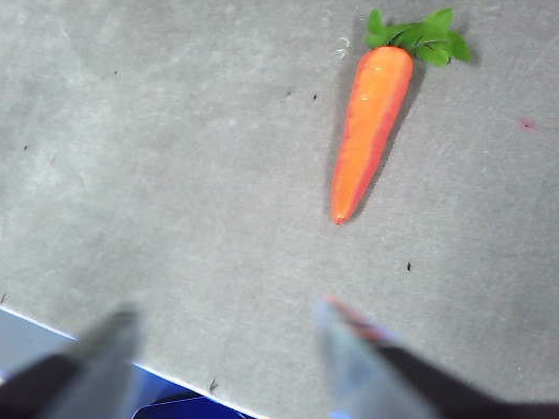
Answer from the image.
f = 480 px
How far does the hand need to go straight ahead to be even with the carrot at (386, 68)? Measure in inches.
10.0 in
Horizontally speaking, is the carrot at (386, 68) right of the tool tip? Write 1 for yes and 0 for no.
1
